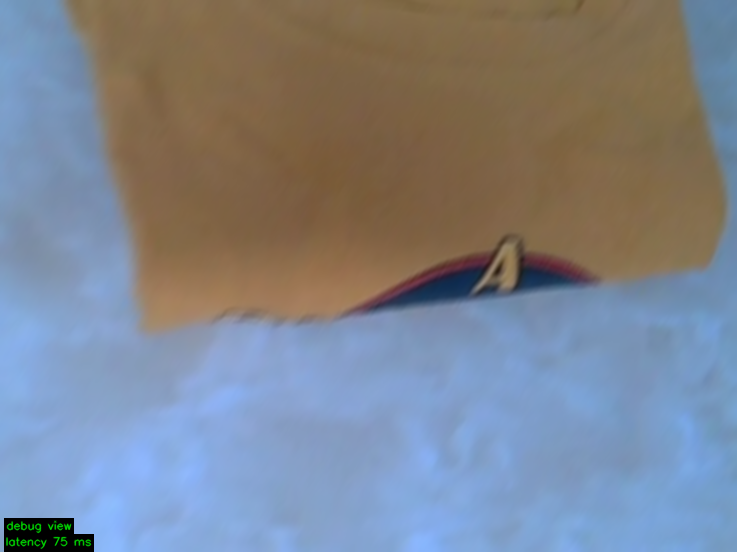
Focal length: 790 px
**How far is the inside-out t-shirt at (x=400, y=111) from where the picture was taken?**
Approx. 28.0 cm.

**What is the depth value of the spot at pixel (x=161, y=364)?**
Approx. 28.0 cm.

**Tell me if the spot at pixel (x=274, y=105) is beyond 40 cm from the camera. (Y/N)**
N.

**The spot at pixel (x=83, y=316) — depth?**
Approx. 27.9 cm.

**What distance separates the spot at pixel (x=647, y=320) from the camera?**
Approx. 33.6 cm.

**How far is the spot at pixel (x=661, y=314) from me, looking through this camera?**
Approx. 33.8 cm.

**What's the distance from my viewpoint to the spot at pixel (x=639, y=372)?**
Approx. 32.7 cm.

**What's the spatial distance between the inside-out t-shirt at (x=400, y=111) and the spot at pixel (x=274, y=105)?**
Approx. 4.3 cm.

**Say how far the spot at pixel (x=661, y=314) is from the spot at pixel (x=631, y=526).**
Approx. 8.9 cm.

